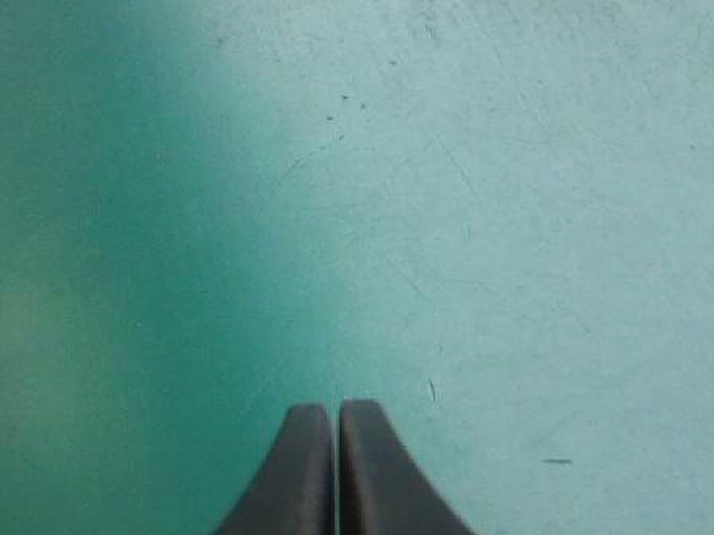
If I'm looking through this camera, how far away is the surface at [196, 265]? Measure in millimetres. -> Maybe 330 millimetres.
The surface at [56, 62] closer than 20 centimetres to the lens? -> No
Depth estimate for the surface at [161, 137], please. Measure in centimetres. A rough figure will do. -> Somewhere near 36 centimetres.
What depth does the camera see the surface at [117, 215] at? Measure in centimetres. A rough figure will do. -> 35 centimetres.
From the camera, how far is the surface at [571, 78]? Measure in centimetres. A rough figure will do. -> Roughly 35 centimetres.
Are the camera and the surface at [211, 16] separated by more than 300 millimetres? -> Yes
